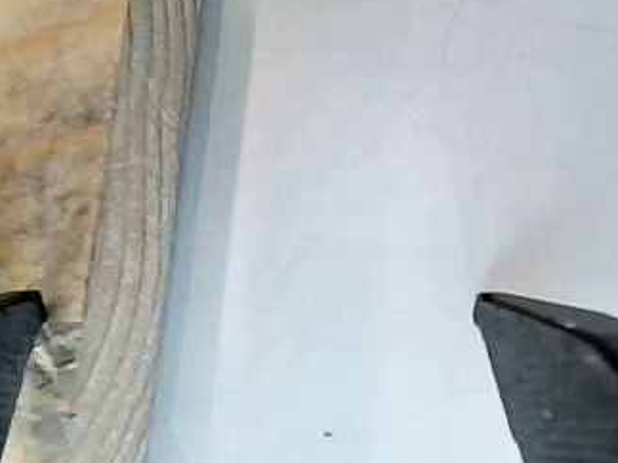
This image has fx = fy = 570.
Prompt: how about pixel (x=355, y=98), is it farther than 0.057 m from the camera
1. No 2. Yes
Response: 2.

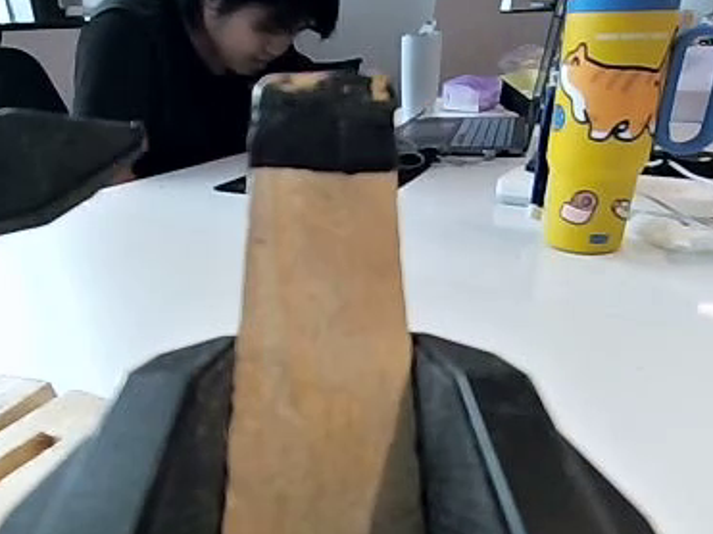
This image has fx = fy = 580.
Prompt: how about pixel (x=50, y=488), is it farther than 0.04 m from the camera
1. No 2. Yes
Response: 2.

